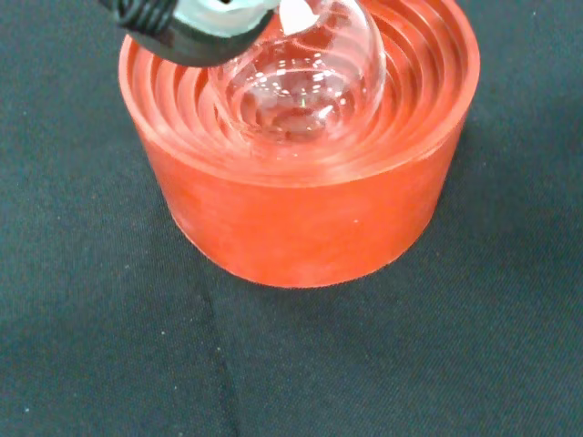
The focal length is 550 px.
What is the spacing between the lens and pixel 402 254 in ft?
0.559

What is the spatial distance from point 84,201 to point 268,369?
84mm

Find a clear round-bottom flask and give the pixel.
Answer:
(306,76)

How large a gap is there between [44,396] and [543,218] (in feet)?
0.508

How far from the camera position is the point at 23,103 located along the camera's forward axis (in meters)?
0.210

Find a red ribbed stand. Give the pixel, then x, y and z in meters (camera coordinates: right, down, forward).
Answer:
[310,218], at (0.004, 0.000, 0.135)

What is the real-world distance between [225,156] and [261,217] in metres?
0.021

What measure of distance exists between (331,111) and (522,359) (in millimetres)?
85

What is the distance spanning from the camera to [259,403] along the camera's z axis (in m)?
0.146

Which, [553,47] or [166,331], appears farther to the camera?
[553,47]

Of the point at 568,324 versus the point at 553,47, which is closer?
the point at 568,324

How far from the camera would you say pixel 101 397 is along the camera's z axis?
14.8cm

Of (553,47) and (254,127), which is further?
(553,47)

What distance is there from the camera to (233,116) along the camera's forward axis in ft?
0.496

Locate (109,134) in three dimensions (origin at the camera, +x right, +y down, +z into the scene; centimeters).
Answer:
(-6.6, -3.1, 20.1)

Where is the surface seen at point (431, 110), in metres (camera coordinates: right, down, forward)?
(0.036, -0.029, 0.147)

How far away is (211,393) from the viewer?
0.485ft

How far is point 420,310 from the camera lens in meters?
0.160

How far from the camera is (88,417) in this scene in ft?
0.476
